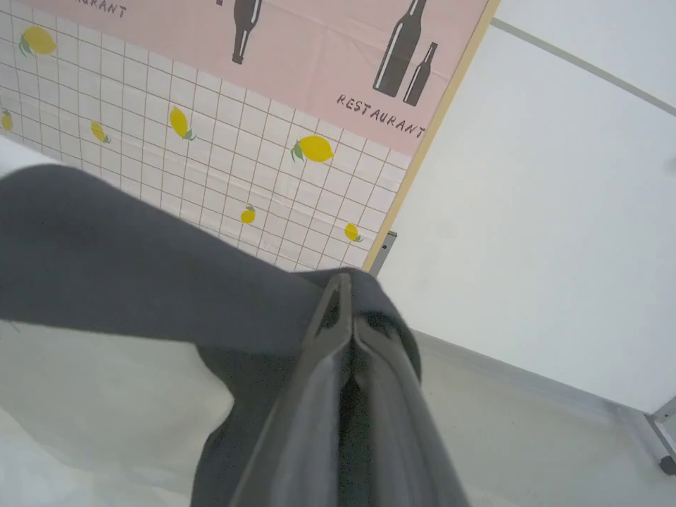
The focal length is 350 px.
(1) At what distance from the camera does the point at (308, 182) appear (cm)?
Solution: Around 72.5 centimeters.
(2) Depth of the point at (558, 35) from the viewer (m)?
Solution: Around 0.631 meters.
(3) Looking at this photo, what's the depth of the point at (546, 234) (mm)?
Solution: Around 887 millimeters.
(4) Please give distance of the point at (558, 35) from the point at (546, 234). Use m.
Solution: Around 0.459 meters.
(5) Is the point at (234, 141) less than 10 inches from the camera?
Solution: No.
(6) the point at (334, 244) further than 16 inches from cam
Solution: Yes.
